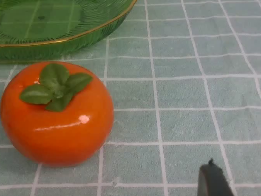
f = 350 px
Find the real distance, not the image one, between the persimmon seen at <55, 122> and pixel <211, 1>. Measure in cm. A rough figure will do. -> 32 centimetres.
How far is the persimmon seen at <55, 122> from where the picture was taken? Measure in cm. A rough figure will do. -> 24 centimetres.
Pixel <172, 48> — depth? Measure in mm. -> 391 millimetres.
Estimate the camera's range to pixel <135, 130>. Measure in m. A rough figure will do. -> 0.30 metres.
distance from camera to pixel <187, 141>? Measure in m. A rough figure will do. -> 0.29 metres.
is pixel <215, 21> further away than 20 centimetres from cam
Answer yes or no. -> Yes.
